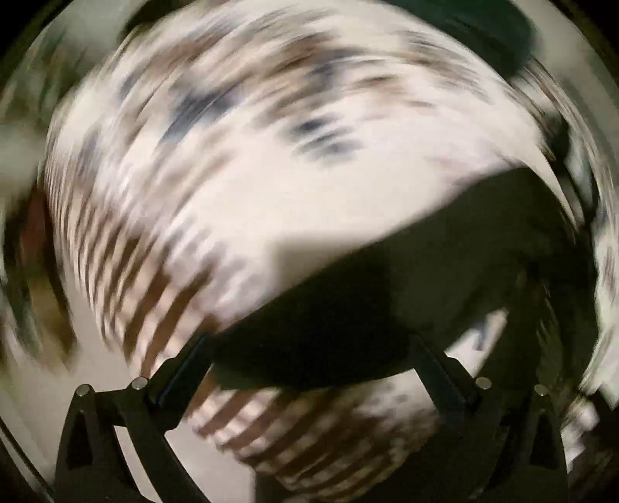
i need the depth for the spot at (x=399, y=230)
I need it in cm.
20.1 cm
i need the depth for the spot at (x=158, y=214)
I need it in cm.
18.7 cm
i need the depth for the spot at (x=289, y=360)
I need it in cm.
18.4 cm
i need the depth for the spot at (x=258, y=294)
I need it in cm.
18.8 cm
